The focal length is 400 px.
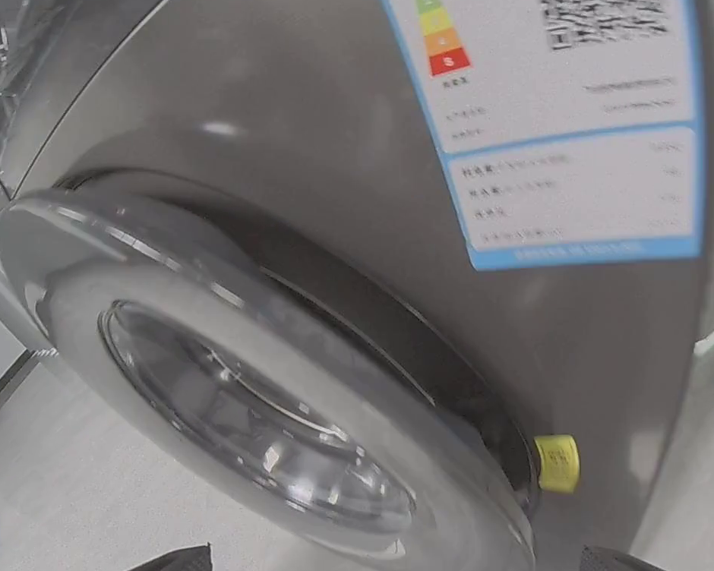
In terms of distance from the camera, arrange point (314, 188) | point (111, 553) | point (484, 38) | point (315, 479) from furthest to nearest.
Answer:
1. point (111, 553)
2. point (315, 479)
3. point (314, 188)
4. point (484, 38)

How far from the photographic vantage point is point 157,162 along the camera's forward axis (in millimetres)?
154

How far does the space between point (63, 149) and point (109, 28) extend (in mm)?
87

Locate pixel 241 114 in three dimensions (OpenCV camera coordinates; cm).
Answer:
(-3.7, -5.5, 12.3)

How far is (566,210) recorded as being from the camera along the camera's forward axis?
3.83 inches

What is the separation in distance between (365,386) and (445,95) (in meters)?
0.087

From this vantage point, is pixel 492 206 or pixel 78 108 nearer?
pixel 492 206

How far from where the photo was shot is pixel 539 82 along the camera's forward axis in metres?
0.082

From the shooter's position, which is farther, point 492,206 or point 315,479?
point 315,479

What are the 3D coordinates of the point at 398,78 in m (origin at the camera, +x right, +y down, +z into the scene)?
(0.010, -0.053, 0.096)

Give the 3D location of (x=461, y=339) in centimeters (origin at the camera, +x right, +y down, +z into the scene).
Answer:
(3.9, 1.9, 14.4)

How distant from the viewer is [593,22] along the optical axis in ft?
0.226

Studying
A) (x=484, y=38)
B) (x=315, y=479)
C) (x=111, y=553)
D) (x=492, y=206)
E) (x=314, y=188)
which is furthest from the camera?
(x=111, y=553)

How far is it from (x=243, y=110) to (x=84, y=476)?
1626 mm

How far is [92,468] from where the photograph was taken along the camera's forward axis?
1207 millimetres

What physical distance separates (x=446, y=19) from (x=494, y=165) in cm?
3.8

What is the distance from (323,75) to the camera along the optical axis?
10.4 centimetres

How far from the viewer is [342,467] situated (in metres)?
0.405

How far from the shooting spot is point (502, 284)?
0.121 m

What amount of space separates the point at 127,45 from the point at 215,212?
7.1cm

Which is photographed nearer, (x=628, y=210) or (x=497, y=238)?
(x=628, y=210)

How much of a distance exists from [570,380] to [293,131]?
0.420 feet

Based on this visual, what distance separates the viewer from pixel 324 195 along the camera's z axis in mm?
131
